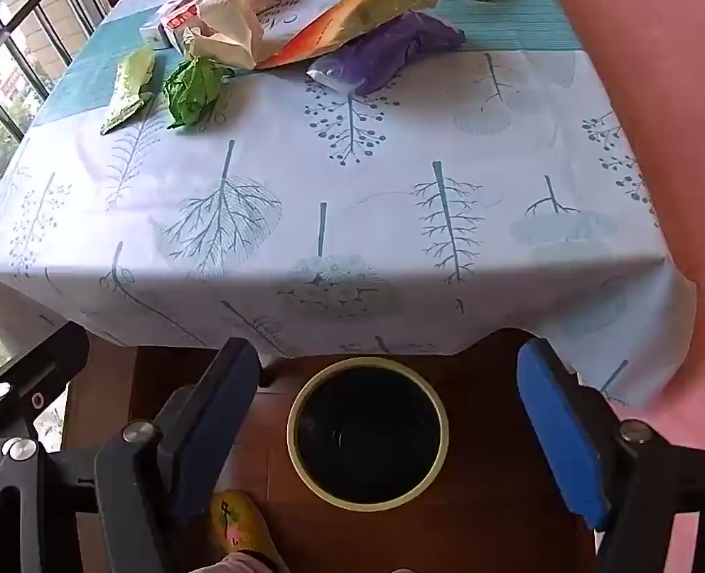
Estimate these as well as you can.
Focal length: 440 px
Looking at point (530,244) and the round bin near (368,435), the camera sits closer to point (530,244).
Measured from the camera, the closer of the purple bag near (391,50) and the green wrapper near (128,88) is the purple bag.
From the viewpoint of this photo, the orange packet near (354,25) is 0.30 m away.
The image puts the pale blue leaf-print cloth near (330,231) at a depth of 0.29 m.
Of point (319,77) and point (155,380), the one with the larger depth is point (155,380).
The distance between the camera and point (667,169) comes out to 0.41 m.
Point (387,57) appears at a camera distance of 0.32 m.
